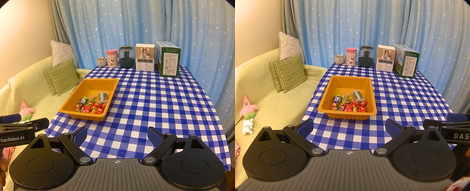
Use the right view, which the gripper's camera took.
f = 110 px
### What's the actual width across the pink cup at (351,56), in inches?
Approx. 3.4 in

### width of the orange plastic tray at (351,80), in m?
Approx. 0.218 m

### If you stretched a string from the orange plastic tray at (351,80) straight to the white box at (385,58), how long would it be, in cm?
Approx. 36.9 cm

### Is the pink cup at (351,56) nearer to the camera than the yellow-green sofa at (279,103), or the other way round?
The pink cup

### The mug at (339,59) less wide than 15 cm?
Yep

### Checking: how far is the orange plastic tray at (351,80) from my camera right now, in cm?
Approx. 59.8 cm

